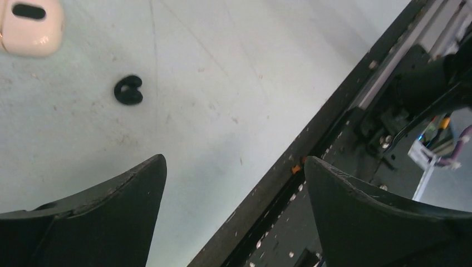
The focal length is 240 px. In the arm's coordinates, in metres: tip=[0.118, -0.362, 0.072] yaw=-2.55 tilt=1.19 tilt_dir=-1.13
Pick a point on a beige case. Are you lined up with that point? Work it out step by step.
Beige case: pixel (30, 35)
Going straight down, the gripper lands at: (209, 173)
Gap right in the image ≈ -0.139 m
Gap up in the image ≈ 0.091 m
Image right, in the arm's axes = (cos(yaw), sin(yaw)) = (cos(-2.55), sin(-2.55)) = (-0.830, -0.558)
Image up, in the arm's axes = (-sin(yaw), cos(yaw)) = (0.558, -0.830)
Move = gap right × image right + gap up × image up = -0.139 × (-0.830, -0.558) + 0.091 × (0.558, -0.830) = (0.166, 0.002) m
New position = tip + move = (0.118, -0.362) + (0.166, 0.002) = (0.284, -0.360) m
Distance to move = √(0.166² + 0.002²) = 0.166 m
Lined up (within 0.02 m)? 0.166 ≥ 0.02, so no
